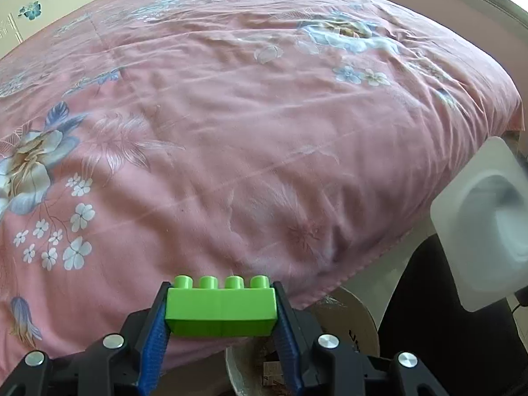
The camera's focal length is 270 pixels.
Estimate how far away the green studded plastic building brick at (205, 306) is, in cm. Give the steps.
Real span ≈ 4.2 cm
Endpoints: (166, 306), (276, 306)
Span in the image = 276 − 166 = 110 px
Distance from the camera = focal length × real span ÷ span in the image = 270 × 4.2 ÷ 110 = 10.3 cm
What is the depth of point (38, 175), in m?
0.293
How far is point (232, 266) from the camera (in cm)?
22.5
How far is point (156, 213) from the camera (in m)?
0.228
